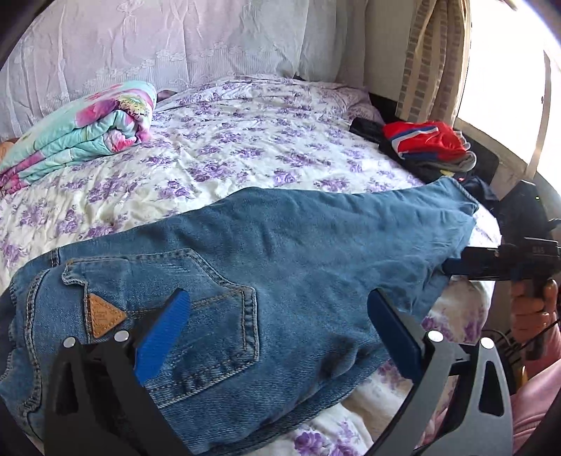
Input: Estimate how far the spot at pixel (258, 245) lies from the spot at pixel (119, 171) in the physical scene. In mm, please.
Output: 252 mm
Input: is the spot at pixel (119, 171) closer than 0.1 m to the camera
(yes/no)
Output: No
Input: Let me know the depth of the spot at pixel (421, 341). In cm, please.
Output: 6.1 cm
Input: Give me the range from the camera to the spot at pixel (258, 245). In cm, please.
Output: 15.6 cm
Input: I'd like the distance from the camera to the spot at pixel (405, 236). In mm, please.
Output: 200 mm
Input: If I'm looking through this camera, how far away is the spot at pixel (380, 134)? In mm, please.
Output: 554 mm
